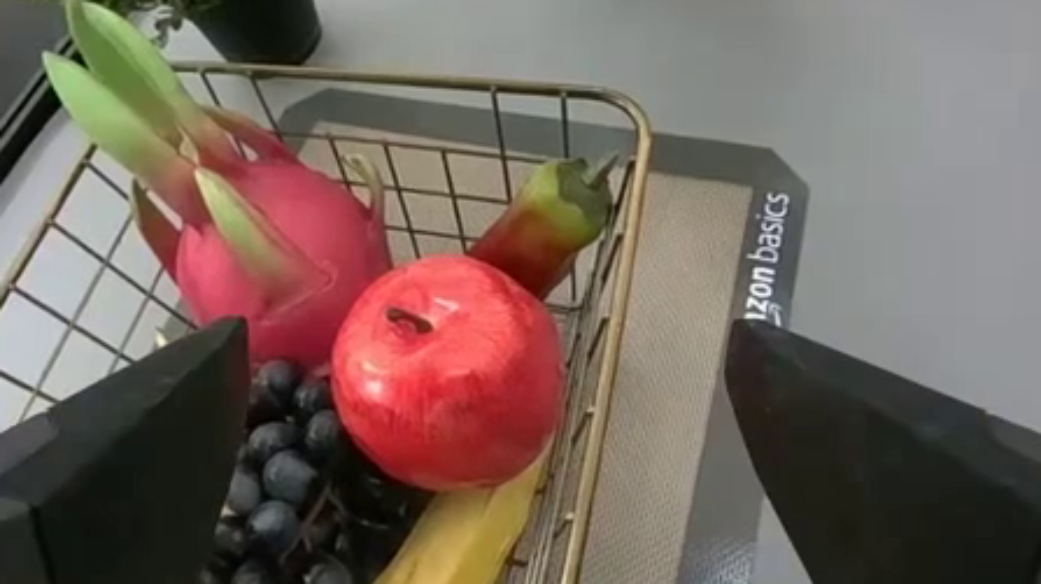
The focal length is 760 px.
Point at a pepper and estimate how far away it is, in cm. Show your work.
Pixel: (546, 222)
Endpoints: (522, 189), (589, 243)
Size in pixels = √((589 - 522)² + (243 - 189)²) = 86 px
Actual size ≈ 3.0 cm
Distance = focal length × actual size / size in pixels = 760 × 3.0 / 86 = 26.5 cm
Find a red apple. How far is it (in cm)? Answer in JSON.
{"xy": [448, 371], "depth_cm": 23.5}
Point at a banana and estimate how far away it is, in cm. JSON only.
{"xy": [441, 550], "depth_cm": 27.0}
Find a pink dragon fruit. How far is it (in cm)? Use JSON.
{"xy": [264, 247], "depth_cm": 27.3}
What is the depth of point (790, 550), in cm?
28.0
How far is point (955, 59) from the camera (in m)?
0.375
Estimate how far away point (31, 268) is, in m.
0.446
